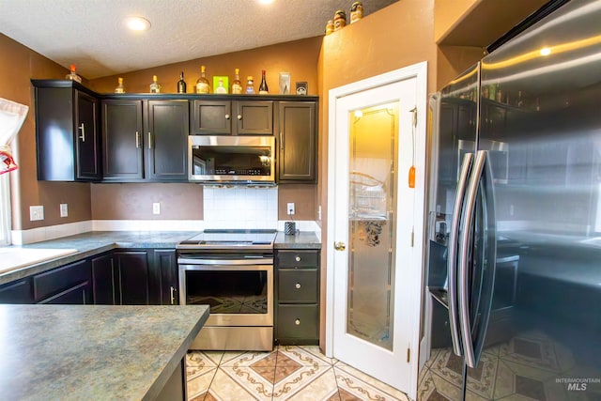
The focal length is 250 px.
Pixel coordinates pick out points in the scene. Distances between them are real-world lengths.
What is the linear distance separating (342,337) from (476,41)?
216cm

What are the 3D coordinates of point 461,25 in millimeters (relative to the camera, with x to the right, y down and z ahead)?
(811, -879, 1271)

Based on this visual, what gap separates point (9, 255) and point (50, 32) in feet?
5.55

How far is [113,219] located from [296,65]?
2.58 metres

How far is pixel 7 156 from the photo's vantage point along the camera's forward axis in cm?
182

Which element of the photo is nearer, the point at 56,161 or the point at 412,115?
the point at 412,115

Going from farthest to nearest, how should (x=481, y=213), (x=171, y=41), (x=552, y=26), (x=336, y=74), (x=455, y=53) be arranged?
1. (x=171, y=41)
2. (x=336, y=74)
3. (x=455, y=53)
4. (x=481, y=213)
5. (x=552, y=26)

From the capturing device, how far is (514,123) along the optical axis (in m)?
0.76

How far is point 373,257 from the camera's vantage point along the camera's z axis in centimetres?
186

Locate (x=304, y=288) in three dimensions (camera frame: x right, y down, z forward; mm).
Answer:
(36, 756, 2160)

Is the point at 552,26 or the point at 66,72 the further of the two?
the point at 66,72

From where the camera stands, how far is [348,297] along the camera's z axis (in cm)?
197

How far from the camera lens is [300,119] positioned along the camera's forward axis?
241cm

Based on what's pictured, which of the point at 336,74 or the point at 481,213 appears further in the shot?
the point at 336,74

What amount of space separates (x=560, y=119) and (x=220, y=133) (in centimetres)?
233

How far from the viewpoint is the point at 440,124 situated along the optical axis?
3.98 ft

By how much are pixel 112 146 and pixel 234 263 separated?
1669 millimetres

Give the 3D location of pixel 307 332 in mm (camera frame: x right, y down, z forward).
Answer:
(61, 1144, 2180)

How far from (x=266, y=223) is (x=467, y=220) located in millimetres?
2124

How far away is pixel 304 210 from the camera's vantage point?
2758 mm

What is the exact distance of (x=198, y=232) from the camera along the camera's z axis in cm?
269

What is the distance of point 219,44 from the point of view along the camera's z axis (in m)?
2.47

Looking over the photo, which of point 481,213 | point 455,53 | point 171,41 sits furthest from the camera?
point 171,41
